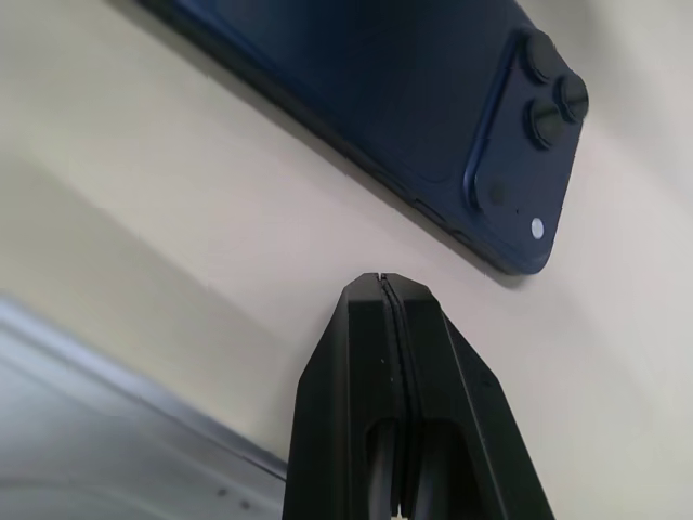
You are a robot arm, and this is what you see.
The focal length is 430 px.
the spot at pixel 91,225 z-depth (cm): 7.8
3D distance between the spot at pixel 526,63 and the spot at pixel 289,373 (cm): 10.9
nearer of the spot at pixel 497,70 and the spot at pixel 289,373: spot at pixel 289,373
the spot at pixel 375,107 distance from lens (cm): 9.7
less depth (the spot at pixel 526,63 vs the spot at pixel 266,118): spot at pixel 266,118
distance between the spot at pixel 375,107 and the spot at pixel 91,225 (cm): 6.3
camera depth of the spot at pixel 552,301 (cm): 14.0
